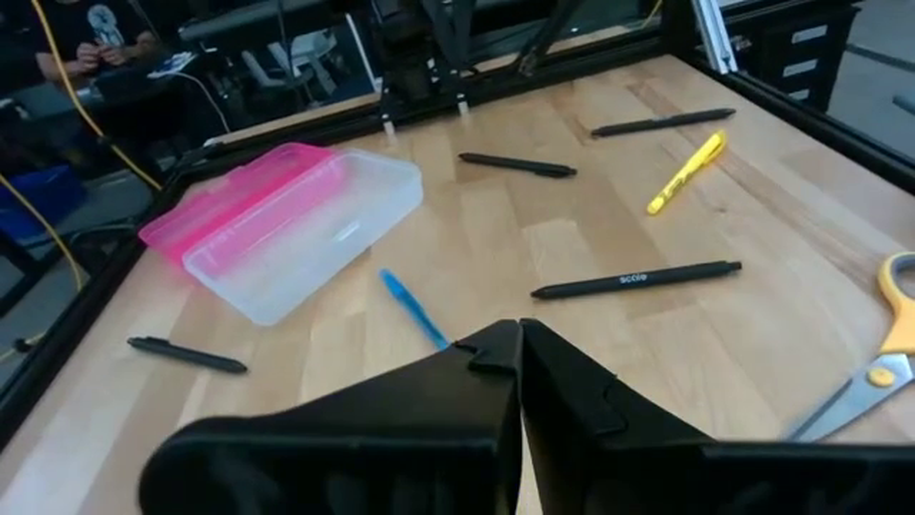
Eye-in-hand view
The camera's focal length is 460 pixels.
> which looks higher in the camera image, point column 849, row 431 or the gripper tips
In the camera image, the gripper tips appear higher than point column 849, row 431.
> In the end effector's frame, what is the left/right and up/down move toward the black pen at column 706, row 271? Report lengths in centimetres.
You'd move 16.0 cm right and 6.0 cm down.
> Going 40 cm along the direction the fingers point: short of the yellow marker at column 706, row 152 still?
No
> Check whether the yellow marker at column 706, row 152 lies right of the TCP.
Yes
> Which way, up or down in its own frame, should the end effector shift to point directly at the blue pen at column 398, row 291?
The gripper should go down.
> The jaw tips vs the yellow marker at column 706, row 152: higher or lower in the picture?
The jaw tips are lower in the picture.
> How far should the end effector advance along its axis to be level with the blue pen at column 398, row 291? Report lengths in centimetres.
The blue pen at column 398, row 291 is 25.1 cm ahead.
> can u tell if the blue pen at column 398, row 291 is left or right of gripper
Left, as far as I can tell.
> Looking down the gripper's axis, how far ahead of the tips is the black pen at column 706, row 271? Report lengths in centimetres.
The black pen at column 706, row 271: 20.5 cm.
